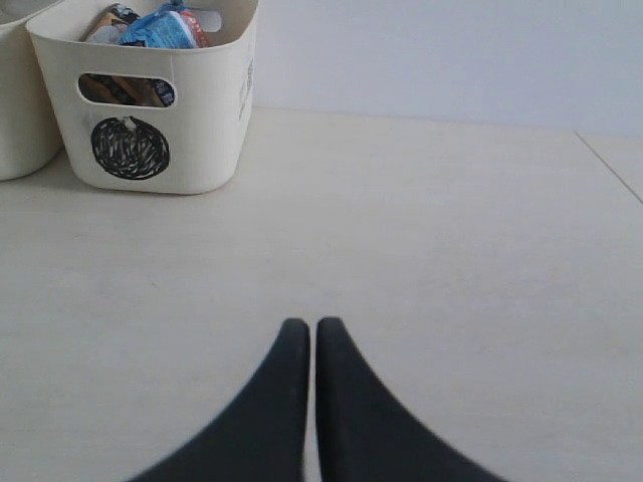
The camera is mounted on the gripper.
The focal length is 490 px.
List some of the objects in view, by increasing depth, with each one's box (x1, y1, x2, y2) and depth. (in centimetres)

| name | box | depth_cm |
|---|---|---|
| white plastic bin | [27, 0, 258, 194] | 43.9 |
| blue snack package | [119, 1, 209, 49] | 49.2 |

